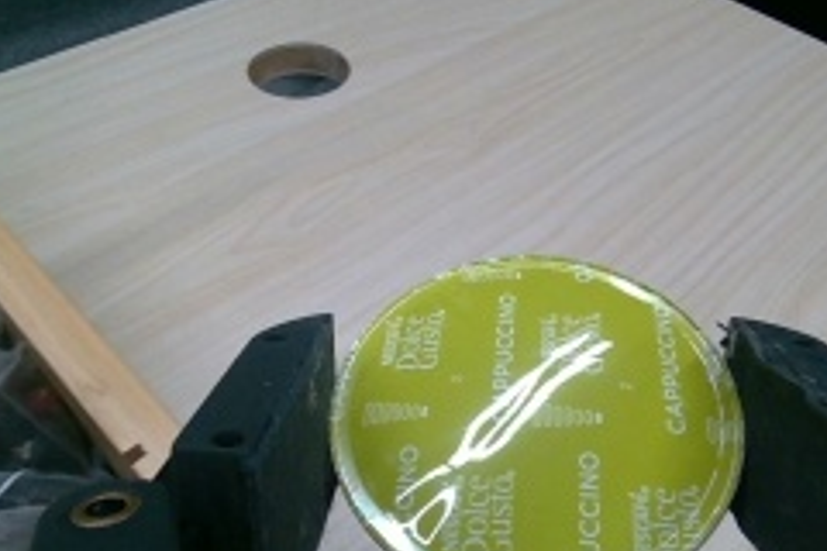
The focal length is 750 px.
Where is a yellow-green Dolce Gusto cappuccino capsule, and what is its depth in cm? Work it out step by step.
Pixel: (539, 425)
Edges: (332, 432), (742, 432)
Size in pixels = 742 - 332 = 410 px
Real size: about 4.5 cm
Distance = focal length * real size / size in pixels = 750 * 4.5 / 410 = 8.2 cm
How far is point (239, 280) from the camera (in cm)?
27.6
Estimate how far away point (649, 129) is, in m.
0.357
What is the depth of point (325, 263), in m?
0.285
